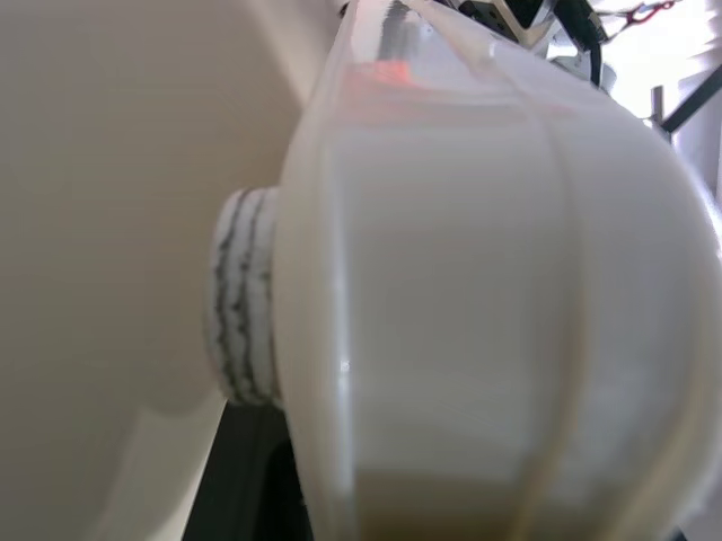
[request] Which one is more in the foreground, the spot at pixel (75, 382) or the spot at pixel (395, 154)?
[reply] the spot at pixel (395, 154)
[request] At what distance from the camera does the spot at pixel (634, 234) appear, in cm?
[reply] 7.8 centimetres
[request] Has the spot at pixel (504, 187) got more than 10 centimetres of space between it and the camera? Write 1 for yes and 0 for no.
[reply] 0
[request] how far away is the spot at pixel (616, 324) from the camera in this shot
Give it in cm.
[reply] 7.2 centimetres
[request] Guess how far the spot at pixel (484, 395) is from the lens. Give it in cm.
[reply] 7.2 centimetres
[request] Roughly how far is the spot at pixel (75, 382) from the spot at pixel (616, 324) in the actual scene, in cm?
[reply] 12.4 centimetres
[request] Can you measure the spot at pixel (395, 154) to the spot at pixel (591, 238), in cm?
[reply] 3.9 centimetres
